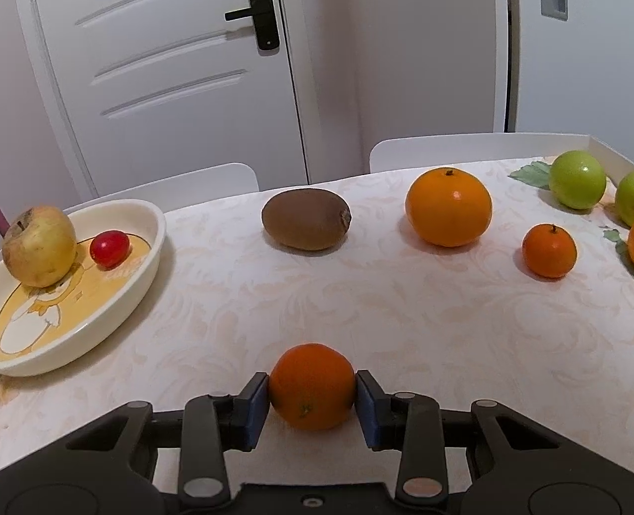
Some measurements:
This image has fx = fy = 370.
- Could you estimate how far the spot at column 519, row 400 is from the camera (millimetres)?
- Looking through the camera, the spot at column 519, row 400 is about 148 mm away.
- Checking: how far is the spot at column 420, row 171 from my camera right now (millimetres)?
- The spot at column 420, row 171 has a depth from the camera of 338 mm.
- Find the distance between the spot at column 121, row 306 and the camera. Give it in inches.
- The estimated depth of the spot at column 121, row 306 from the camera is 7.9 in.
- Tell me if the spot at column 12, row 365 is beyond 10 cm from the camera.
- yep
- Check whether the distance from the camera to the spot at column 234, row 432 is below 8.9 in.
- yep
